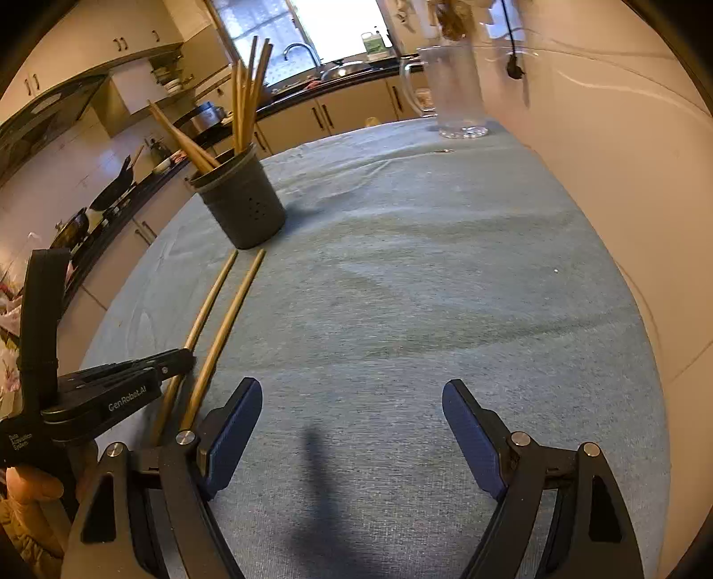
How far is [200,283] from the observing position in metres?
0.284

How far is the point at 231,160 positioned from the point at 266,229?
88mm

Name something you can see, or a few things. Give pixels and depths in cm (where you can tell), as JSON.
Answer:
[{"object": "clear glass pitcher", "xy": [454, 93]}, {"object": "teal cloth", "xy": [424, 276], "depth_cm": 18.7}, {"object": "wall", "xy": [624, 156]}]

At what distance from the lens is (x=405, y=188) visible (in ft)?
0.878

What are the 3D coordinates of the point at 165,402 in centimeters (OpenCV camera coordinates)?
(-15.8, 8.2, 18.3)

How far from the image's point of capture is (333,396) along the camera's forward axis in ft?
0.504

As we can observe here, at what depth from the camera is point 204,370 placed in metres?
0.190

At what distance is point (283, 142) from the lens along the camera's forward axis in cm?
131.8

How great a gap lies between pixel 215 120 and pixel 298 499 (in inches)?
75.62

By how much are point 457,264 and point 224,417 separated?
17.2cm

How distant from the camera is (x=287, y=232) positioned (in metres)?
0.283

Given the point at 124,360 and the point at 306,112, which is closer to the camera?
the point at 124,360

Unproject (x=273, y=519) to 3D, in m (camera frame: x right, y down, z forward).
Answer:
(-0.043, 0.118, 0.113)

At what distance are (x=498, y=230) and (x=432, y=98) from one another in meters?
0.285

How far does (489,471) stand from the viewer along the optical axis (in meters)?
0.064

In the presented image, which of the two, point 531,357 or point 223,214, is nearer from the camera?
point 531,357

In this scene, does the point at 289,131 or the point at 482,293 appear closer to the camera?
the point at 482,293

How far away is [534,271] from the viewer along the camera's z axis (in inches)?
6.24
